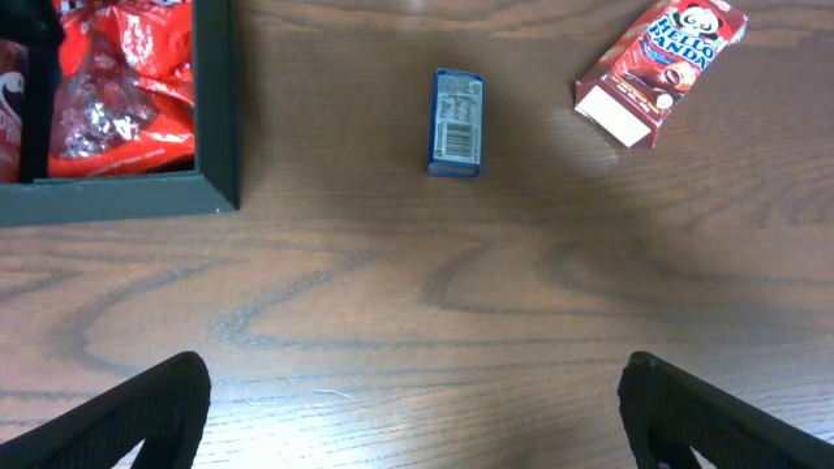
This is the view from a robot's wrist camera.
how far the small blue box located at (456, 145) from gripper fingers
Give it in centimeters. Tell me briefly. My estimate: 23.6 cm.
